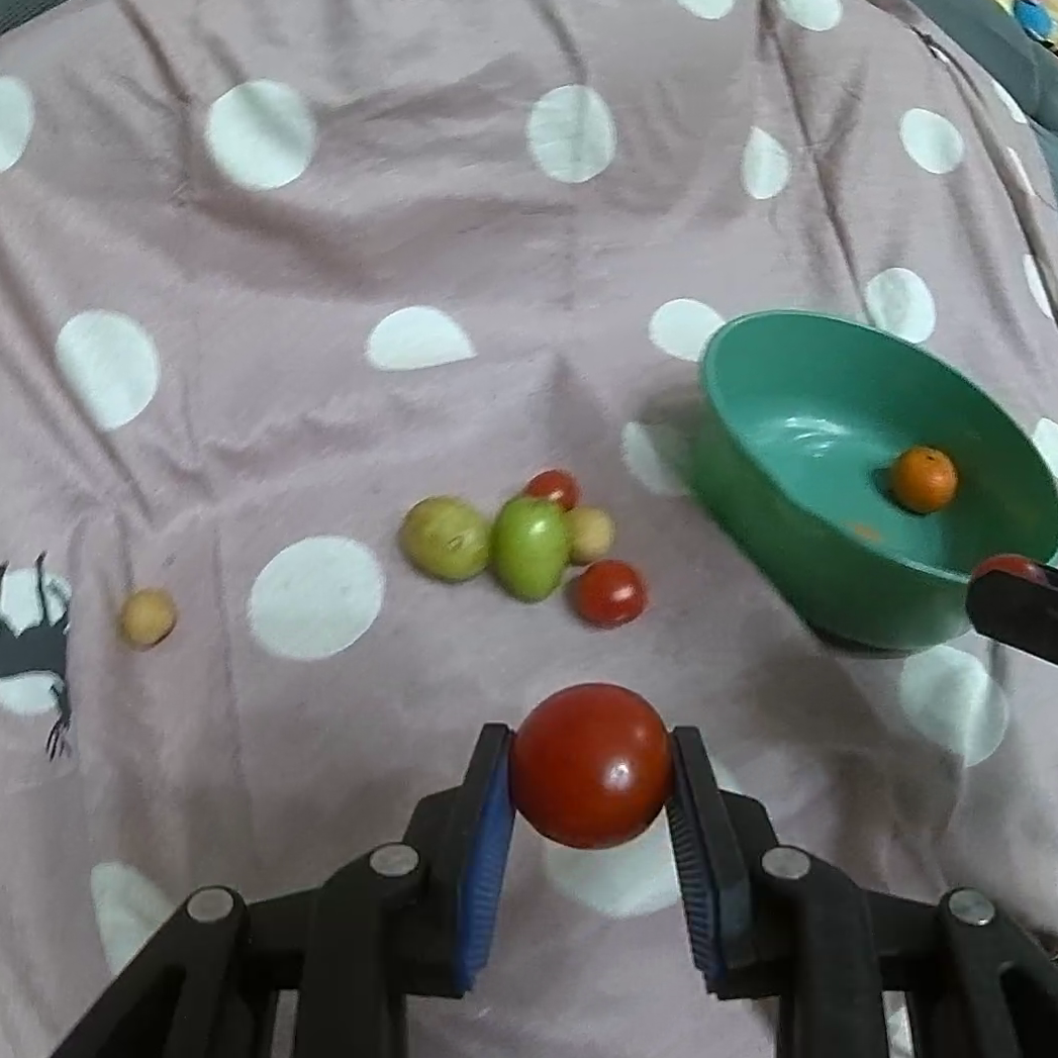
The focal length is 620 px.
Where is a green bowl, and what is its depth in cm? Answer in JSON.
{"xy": [818, 404], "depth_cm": 36.4}
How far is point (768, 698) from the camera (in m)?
0.230
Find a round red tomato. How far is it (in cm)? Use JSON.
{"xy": [593, 774], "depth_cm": 10.1}
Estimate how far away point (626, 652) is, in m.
0.261
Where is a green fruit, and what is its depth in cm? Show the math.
Position in the image: (532, 533)
Endpoints: (530, 497), (530, 601)
Apparent size = 601 - 497 = 104 px
True size: about 4.4 cm
Depth = focal length * true size / apparent size = 620 * 4.4 / 104 = 26.2 cm
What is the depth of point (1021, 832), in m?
0.216
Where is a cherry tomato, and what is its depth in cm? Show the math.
Position in the image: (609, 591)
Endpoints: (573, 602), (644, 584)
Apparent size = sqrt((644 - 573)^2 + (602 - 584)^2) = 73 px
True size: about 3.1 cm
Depth = focal length * true size / apparent size = 620 * 3.1 / 73 = 26.3 cm
